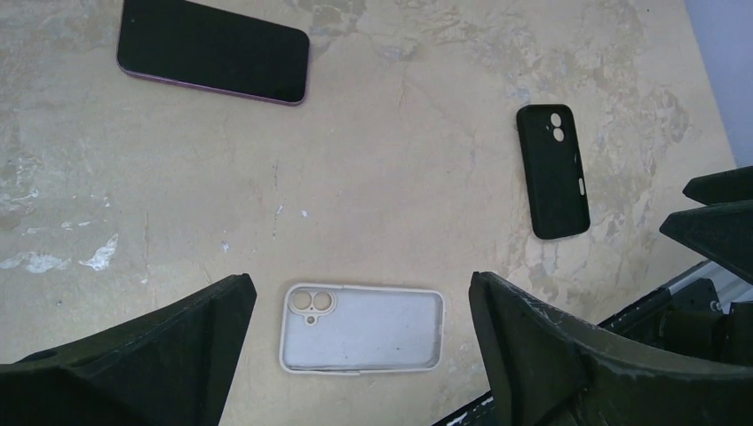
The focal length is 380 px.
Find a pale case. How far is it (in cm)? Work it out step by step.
Location: (362, 329)
Endpoints: (280, 327), (442, 334)
Apparent size = sqrt((442 - 280)^2 + (334 - 327)^2) = 162 px
Physical size: about 15.3 cm
Distance from the camera = focal length * physical size / apparent size = 380 * 15.3 / 162 = 35.9 cm
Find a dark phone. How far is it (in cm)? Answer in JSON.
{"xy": [213, 50], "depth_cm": 31.8}
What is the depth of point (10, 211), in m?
0.27
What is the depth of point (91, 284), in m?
0.28
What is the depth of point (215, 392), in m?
0.11
